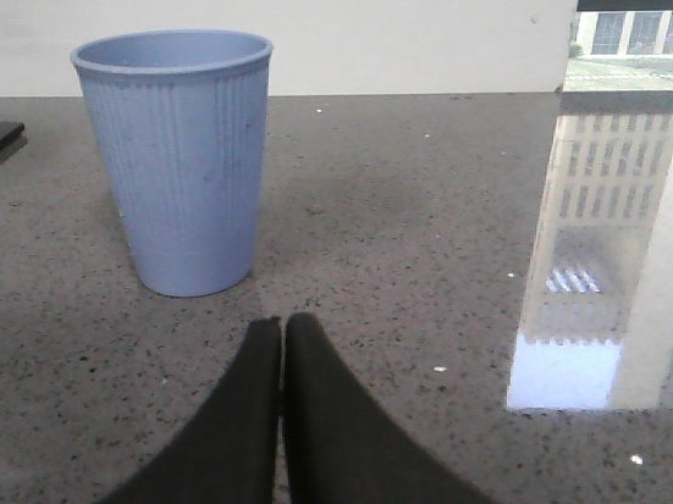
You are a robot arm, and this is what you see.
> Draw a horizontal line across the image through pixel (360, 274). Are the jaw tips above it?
No.
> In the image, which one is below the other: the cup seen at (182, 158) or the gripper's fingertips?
In the image, the gripper's fingertips are below the cup seen at (182, 158).
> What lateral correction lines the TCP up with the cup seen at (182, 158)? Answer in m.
That's 0.040m to the left.
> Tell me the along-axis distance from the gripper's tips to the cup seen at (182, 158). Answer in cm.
Estimated 12.6cm.
